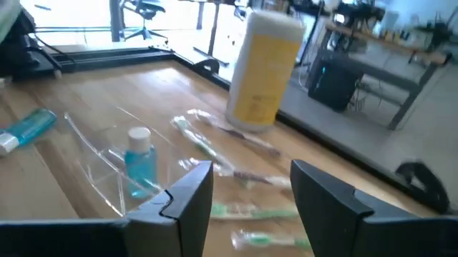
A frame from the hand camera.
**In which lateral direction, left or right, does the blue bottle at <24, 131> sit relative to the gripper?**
Left.

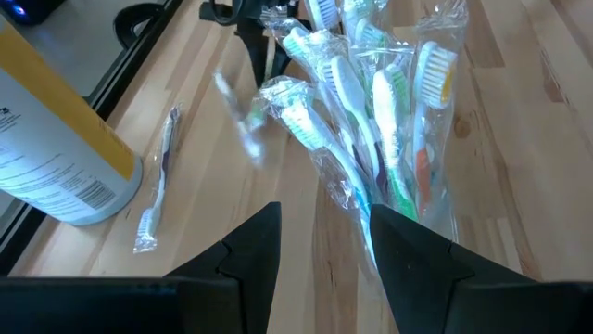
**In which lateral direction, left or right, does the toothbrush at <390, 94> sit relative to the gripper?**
Right.

